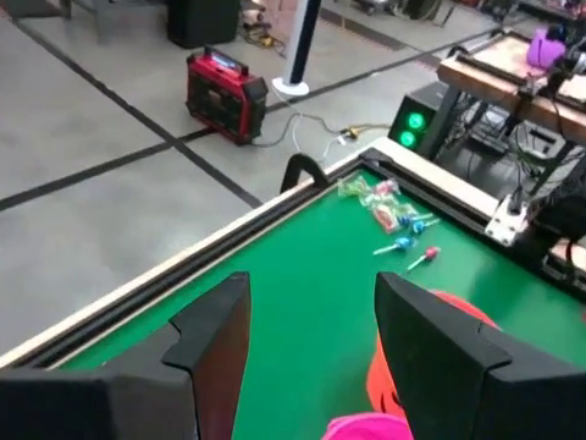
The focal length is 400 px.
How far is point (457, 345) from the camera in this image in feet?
0.219

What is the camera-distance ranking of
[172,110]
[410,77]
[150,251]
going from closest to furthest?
[150,251] < [172,110] < [410,77]

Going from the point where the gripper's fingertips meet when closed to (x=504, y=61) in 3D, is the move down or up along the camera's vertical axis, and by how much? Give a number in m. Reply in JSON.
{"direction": "up", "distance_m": 0.744}

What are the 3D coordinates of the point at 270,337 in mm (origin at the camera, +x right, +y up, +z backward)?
(-30, -155, -519)

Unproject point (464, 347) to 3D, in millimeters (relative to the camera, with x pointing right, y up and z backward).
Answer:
(28, -21, -66)

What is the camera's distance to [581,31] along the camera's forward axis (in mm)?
1450

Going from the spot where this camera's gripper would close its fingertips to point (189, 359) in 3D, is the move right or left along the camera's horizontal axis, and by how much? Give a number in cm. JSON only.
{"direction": "left", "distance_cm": 2.3}

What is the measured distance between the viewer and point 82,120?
2.340 m

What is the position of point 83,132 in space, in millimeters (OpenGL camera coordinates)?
(-1214, 505, -2250)

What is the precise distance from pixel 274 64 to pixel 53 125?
6.602 ft

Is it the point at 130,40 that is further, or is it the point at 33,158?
the point at 130,40

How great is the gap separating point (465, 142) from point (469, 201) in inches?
77.83

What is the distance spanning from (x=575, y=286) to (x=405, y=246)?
0.307 metres

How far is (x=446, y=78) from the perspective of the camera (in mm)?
1729

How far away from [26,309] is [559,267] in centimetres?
161.0

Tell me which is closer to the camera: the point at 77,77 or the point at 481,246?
the point at 481,246

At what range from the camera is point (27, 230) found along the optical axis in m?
1.654

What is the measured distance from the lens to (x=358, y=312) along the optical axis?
1.907ft

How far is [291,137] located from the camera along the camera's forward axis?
106.63 inches

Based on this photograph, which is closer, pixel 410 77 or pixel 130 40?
pixel 130 40

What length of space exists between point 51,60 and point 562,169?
3.471 m

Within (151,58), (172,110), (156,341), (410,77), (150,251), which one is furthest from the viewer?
(410,77)

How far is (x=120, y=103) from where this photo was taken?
2577 mm

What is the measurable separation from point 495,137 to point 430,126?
0.701m

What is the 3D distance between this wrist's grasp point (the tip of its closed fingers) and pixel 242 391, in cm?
39.9

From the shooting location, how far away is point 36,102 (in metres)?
2.382

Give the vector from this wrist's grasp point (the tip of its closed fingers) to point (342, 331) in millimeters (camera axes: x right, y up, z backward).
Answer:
(61, -135, -440)
